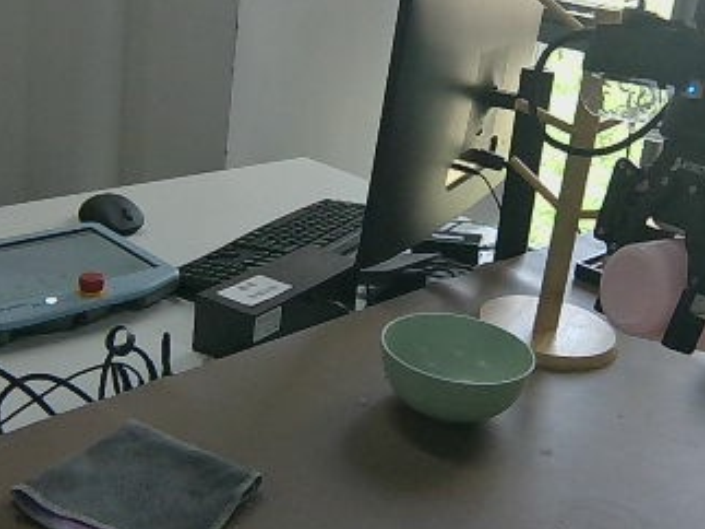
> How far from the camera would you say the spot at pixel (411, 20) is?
100.6 cm
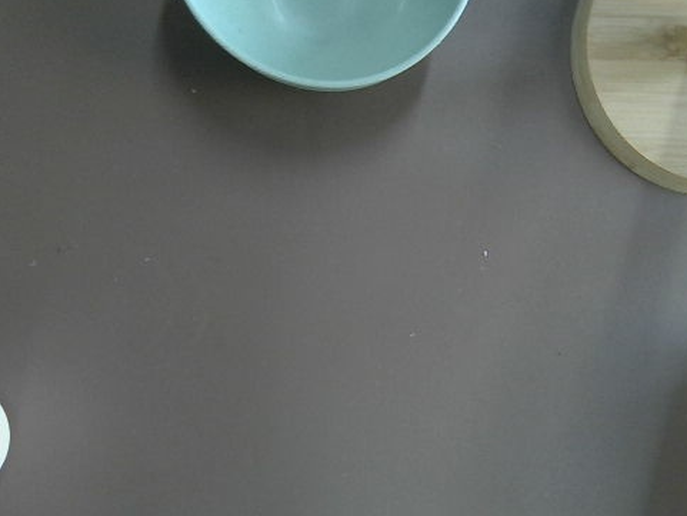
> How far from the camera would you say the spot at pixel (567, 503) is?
33.8 cm
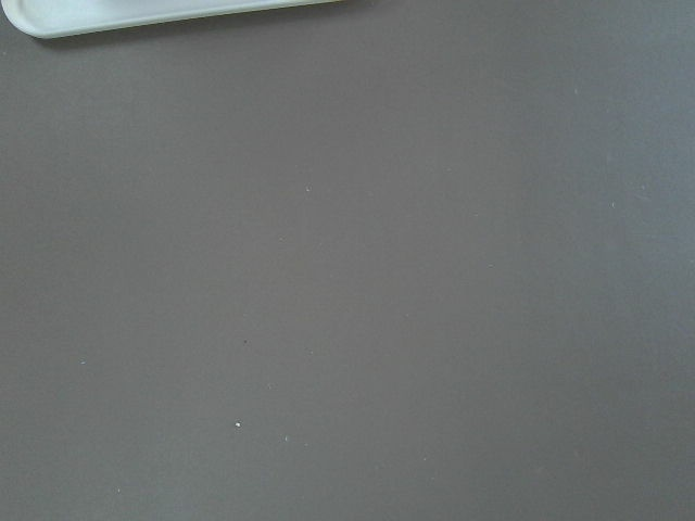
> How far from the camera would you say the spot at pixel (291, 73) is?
38.0 cm
